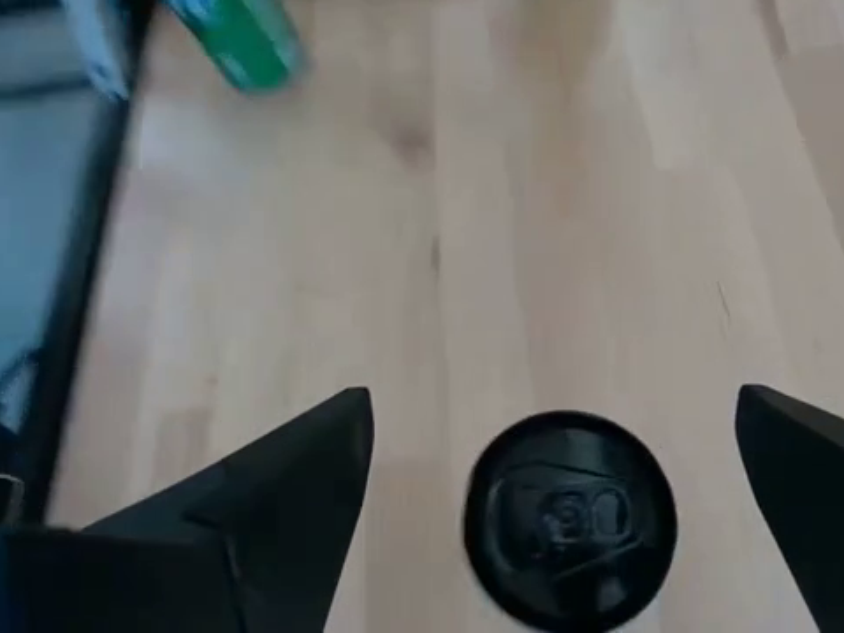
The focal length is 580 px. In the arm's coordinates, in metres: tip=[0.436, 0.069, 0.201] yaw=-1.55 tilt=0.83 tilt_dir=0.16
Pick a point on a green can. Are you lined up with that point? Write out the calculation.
Green can: pixel (243, 29)
Going straight down, the gripper lands at: (582, 532)
Gap right in the picture ~ -0.205 m
Gap up in the picture ~ 0.312 m
Picture right, in the arm's axes = (cos(yaw), sin(yaw)) = (cos(-1.55), sin(-1.55)) = (0.021, -1.000)
Picture up, in the arm's axes = (-sin(yaw), cos(yaw)) = (1.000, 0.021)
Move = gap right * picture right + gap up * picture up = -0.205 * (0.021, -1.000) + 0.312 * (1.000, 0.021) = (0.308, 0.212) m
New position = tip + move = (0.436, 0.069) + (0.308, 0.212) = (0.744, 0.281) m
Length of the move = sqrt(0.308**2 + 0.212**2) = 0.374 m
Lined up (within 0.02 m)? 0.374 >= 0.02, so no
